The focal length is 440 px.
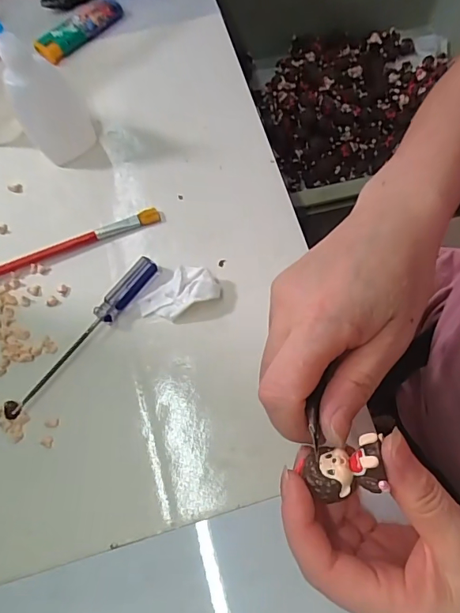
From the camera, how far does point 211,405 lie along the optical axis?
0.912 ft

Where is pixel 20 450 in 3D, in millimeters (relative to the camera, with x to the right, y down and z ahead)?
(-126, 90, 280)

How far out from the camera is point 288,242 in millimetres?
319

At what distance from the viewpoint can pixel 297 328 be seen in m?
0.20

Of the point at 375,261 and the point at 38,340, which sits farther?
the point at 38,340

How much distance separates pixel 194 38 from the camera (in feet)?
1.34

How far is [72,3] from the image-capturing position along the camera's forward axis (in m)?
0.44

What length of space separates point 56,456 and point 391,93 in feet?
2.28

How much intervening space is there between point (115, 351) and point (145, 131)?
0.608ft

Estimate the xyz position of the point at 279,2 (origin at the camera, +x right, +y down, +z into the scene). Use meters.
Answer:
(0.081, -0.452, 0.729)

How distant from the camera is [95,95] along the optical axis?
40.0 centimetres

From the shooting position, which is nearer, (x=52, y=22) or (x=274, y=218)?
(x=274, y=218)

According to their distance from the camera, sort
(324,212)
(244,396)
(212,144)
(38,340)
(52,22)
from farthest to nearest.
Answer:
(324,212)
(52,22)
(212,144)
(38,340)
(244,396)

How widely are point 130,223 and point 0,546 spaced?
0.22 meters

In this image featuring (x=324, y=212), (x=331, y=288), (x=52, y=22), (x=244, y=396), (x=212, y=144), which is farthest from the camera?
(x=324, y=212)

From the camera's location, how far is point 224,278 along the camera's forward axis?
12.39 inches

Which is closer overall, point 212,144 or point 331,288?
point 331,288

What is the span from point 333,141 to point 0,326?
530mm

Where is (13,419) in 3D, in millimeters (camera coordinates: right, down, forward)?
(-132, 73, 287)

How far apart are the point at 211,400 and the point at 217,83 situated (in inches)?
10.18

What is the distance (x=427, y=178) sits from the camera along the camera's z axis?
0.23m

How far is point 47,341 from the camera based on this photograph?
310 mm

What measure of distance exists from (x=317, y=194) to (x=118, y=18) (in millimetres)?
252
